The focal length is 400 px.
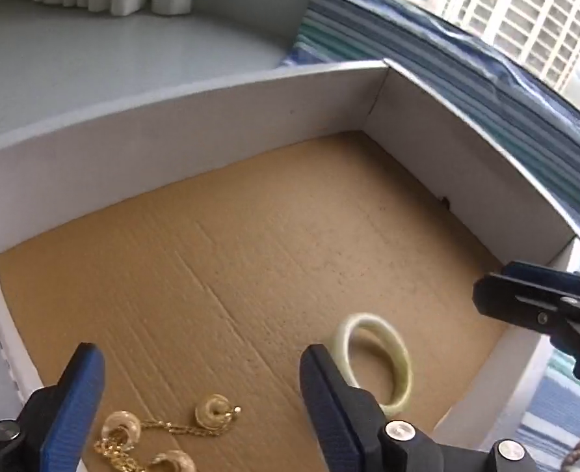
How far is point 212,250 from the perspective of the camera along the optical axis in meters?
0.31

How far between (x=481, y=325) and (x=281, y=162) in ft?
0.84

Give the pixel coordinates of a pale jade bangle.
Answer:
(376, 362)

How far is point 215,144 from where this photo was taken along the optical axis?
0.34 meters

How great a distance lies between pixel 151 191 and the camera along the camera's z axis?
325 millimetres

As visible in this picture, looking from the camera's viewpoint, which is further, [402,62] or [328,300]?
[402,62]

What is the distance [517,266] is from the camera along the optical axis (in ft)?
0.65

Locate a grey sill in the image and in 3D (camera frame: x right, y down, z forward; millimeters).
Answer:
[8,66], at (-369, -243, 415)

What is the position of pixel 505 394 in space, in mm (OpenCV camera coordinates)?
(132, 89, 200)

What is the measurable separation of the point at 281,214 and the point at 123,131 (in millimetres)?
155

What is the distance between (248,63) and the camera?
0.56m

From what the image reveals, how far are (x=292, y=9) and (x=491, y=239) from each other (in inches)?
19.49

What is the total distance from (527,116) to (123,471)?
2.442ft

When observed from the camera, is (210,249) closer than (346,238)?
Yes

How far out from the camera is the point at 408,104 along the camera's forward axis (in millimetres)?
446

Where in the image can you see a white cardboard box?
(151, 118)

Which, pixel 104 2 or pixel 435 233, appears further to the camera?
pixel 104 2

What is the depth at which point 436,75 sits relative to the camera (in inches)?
24.05

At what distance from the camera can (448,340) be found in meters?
0.33

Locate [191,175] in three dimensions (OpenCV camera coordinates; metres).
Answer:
(-0.087, -0.055, 0.350)
